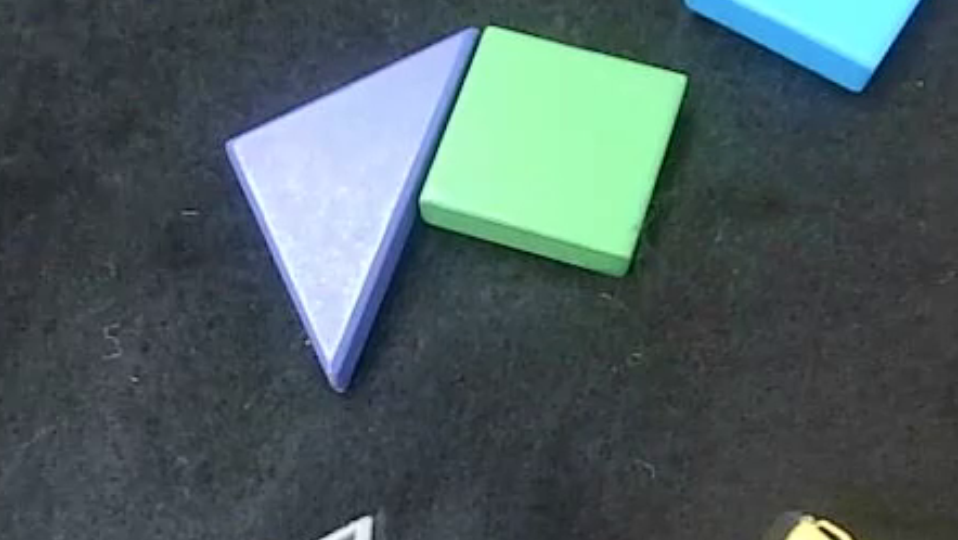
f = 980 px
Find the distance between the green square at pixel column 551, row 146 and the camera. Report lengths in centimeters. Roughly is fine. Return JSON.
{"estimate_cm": 17}

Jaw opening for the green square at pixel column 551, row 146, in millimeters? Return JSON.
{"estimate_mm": 36}

